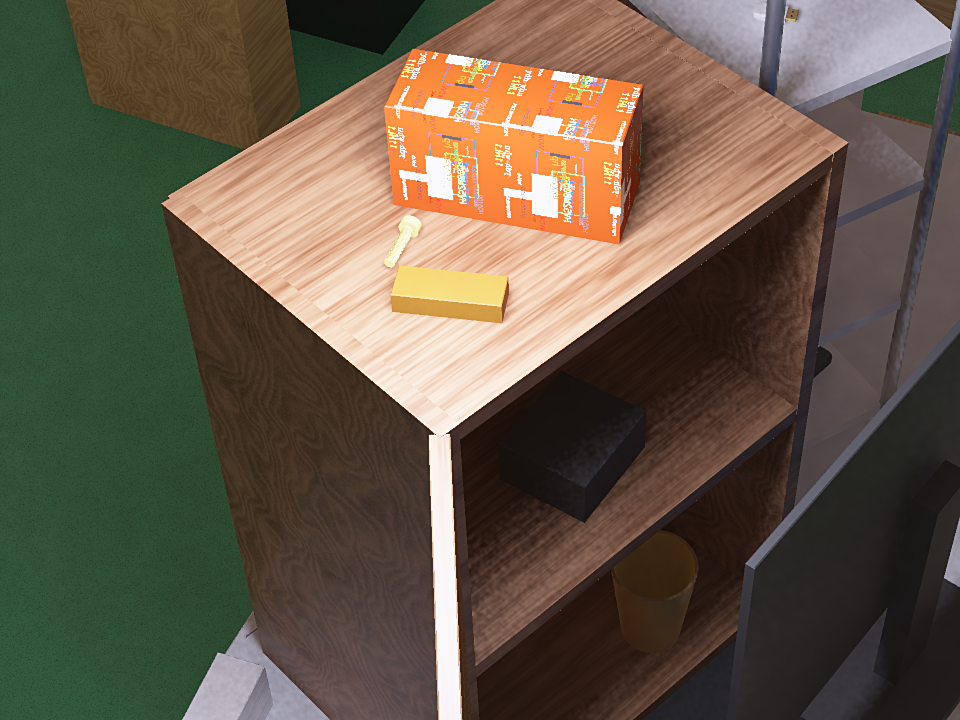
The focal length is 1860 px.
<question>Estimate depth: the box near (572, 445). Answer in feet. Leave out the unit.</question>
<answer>5</answer>
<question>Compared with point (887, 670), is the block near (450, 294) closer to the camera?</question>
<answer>Yes.</answer>
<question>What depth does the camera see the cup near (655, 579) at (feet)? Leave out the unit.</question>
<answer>6</answer>
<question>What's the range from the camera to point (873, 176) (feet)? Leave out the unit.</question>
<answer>6</answer>
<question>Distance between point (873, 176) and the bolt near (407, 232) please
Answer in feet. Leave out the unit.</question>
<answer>2</answer>
